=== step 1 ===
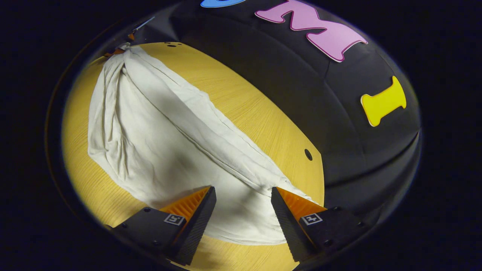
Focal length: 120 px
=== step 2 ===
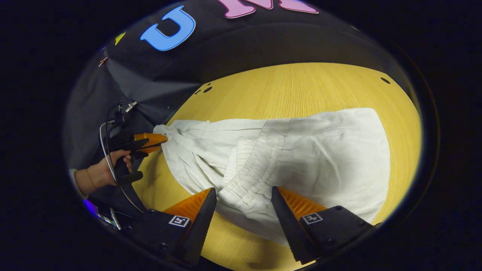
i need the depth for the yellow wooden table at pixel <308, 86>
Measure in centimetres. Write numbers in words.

twenty-nine centimetres

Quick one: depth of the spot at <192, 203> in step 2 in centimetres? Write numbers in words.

eleven centimetres

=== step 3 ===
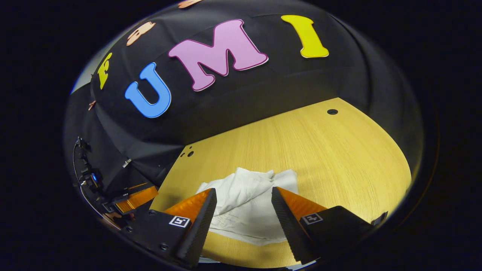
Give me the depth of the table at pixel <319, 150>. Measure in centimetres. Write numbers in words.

thirty-five centimetres

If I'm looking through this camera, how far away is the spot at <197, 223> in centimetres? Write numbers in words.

seven centimetres

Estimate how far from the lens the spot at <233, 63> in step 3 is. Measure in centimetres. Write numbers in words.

forty-four centimetres

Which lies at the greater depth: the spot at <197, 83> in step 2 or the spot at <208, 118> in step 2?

the spot at <197, 83> in step 2

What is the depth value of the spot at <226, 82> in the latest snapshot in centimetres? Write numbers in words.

fifty-one centimetres

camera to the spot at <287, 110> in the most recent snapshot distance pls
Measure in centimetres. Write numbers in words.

sixty-six centimetres

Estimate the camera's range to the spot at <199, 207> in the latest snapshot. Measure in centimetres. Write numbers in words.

ten centimetres

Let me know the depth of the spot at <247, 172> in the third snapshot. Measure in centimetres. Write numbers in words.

thirty-two centimetres

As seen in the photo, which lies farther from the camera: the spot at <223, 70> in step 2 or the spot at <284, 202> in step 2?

the spot at <223, 70> in step 2

